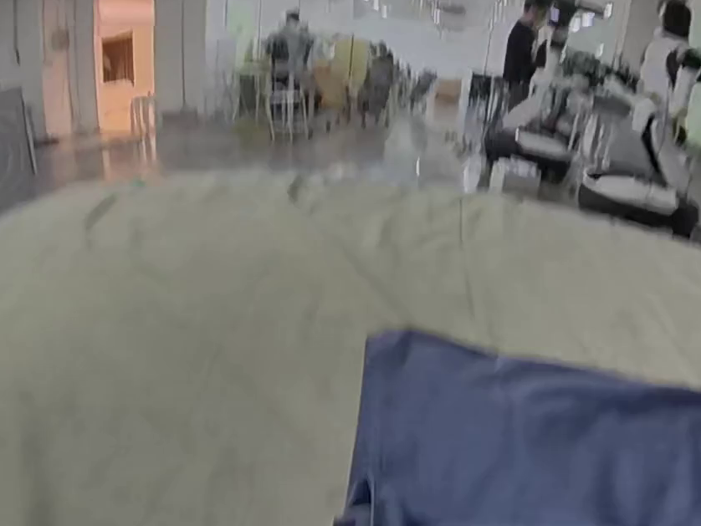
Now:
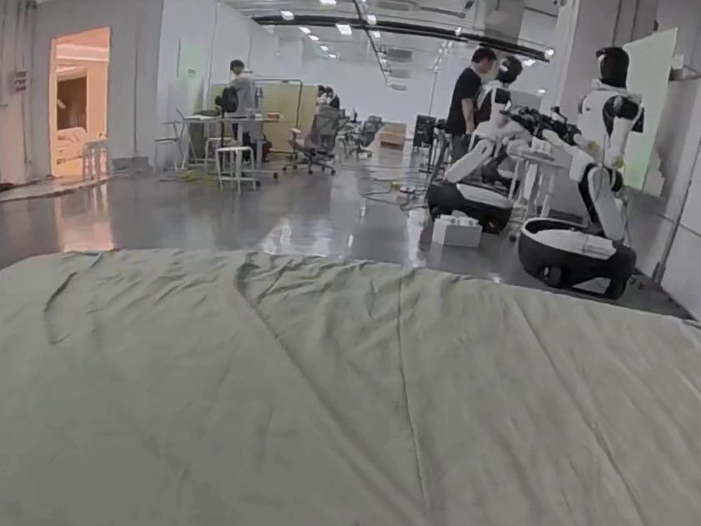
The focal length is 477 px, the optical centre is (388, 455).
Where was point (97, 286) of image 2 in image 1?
[138, 204]
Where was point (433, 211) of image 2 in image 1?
[491, 159]
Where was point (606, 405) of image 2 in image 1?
[685, 324]
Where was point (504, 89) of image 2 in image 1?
[558, 34]
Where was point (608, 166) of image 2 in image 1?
[672, 117]
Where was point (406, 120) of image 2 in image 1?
[461, 75]
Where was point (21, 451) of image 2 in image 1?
[43, 343]
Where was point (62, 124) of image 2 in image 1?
[108, 79]
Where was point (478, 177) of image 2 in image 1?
[537, 127]
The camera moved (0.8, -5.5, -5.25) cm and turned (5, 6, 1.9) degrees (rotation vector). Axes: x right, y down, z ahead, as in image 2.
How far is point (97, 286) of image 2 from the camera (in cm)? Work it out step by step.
In image 1: (138, 204)
Lens distortion: too large to triangulate
Depth ≈ 69.3 cm
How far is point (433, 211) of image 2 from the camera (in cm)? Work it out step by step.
In image 1: (491, 159)
Lens distortion: too large to triangulate
Depth ≈ 358.5 cm
